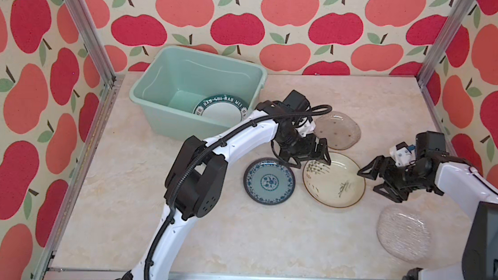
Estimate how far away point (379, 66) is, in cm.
124.5
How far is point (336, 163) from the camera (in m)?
0.987
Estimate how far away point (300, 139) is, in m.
0.838
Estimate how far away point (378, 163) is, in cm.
82.8
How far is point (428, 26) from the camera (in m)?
1.103
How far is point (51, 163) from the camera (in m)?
0.889
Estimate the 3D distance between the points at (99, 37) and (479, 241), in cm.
116.3
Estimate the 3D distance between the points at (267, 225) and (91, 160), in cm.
57.7
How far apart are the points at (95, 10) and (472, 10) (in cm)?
117.7
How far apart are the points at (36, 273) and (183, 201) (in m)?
0.566
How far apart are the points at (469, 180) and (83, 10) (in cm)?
110.4
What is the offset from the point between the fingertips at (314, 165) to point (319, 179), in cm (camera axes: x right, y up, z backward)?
2.2, -4.8, -4.4
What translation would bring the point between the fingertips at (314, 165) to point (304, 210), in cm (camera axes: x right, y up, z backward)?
-3.0, -12.5, 0.7
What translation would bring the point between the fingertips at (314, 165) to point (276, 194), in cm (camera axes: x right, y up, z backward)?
-10.5, -8.7, -1.5
